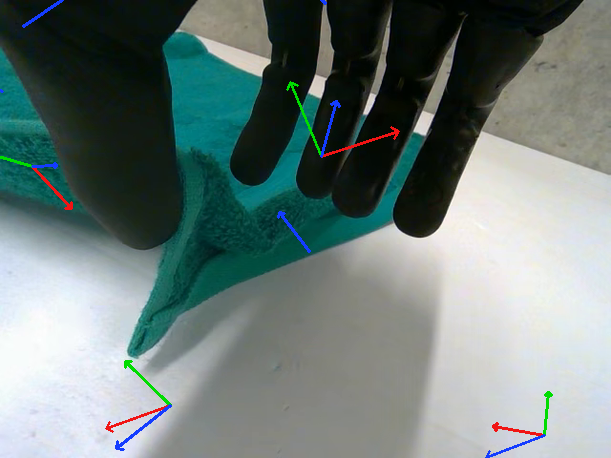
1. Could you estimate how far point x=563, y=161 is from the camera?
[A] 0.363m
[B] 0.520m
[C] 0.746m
B
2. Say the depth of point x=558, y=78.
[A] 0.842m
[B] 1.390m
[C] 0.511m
C
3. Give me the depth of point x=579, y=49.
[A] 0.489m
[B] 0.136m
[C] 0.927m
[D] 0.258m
A
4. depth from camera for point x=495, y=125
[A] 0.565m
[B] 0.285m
A
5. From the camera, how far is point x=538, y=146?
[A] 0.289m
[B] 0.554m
B
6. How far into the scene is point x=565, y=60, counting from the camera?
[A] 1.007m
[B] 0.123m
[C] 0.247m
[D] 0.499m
D
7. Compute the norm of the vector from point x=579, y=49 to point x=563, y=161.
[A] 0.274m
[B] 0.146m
B
